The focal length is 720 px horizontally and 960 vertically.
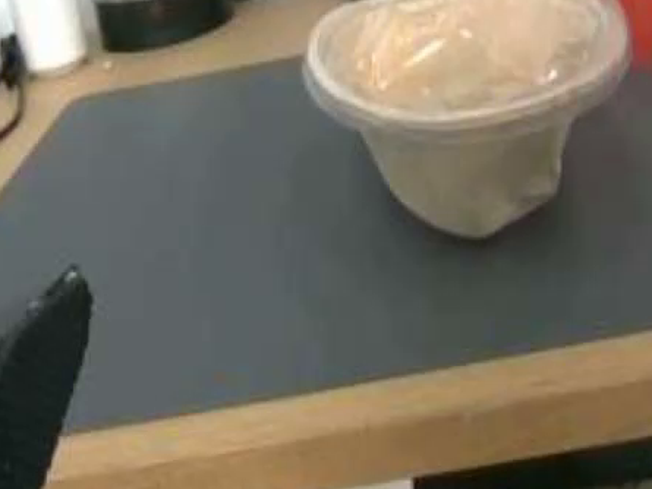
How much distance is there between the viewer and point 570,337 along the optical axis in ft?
0.93

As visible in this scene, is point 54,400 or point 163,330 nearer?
point 54,400

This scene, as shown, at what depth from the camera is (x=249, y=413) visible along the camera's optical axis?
28.0 centimetres

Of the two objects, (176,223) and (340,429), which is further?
(176,223)

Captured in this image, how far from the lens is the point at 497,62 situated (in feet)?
1.37

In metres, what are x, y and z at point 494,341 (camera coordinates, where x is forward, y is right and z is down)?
(0.288, 0.068, 0.029)

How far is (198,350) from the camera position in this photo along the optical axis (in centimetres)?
31.8

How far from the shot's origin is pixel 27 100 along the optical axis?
68.7cm

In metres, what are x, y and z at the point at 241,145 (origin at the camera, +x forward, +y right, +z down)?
(0.500, -0.059, -0.052)

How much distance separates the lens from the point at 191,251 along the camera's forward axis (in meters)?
0.39

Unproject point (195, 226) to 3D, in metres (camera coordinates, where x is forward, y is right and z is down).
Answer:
(0.412, -0.074, -0.008)

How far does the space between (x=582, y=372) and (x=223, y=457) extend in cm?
13.4

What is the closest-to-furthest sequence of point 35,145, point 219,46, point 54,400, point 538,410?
point 54,400
point 538,410
point 35,145
point 219,46

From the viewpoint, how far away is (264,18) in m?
0.79

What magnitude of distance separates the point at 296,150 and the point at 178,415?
0.719 feet

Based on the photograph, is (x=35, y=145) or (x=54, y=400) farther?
(x=35, y=145)

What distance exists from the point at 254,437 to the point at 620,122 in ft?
0.93

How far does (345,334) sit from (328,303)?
0.075 ft

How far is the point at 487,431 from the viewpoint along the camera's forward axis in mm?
267

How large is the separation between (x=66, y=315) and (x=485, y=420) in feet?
0.62

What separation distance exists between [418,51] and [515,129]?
0.544 feet

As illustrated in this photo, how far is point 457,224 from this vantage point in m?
0.34

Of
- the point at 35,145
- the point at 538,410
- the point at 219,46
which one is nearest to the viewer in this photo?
the point at 538,410
